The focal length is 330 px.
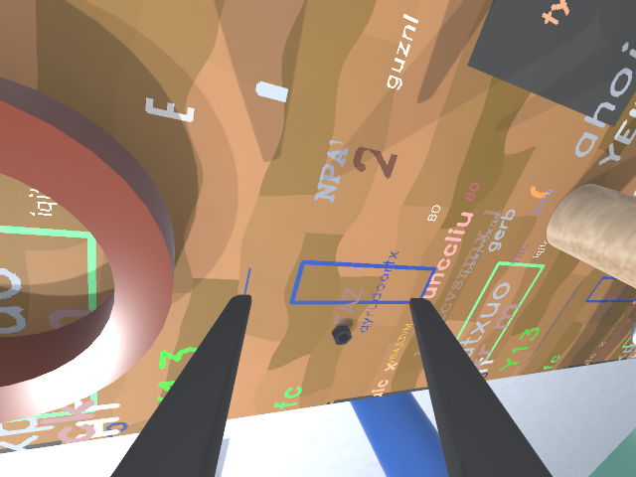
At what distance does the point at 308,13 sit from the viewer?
10.8 centimetres

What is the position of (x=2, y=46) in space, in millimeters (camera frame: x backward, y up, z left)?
(-87, 51, 84)

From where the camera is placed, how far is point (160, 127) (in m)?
0.108

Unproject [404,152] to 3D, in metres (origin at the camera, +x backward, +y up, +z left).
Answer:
(-0.145, 0.038, -0.039)

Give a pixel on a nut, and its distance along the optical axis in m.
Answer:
(343, 337), 0.185 m

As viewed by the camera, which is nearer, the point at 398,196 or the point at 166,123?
the point at 166,123

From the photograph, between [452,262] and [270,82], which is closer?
[270,82]

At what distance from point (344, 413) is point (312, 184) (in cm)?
154.3

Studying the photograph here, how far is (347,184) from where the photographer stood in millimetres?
142

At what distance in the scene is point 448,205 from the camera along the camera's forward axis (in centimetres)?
16.8

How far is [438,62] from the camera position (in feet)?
0.429

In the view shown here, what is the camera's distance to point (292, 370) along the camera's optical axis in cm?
18.6

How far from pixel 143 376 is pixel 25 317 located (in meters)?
0.054

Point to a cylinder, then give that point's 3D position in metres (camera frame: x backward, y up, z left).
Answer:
(597, 230), at (-0.179, 0.005, -0.154)

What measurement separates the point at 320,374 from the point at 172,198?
0.135 meters

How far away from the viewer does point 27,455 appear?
3.181 feet

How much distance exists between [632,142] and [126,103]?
267mm

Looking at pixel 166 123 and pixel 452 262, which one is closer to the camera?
pixel 166 123

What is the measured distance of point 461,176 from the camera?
162mm
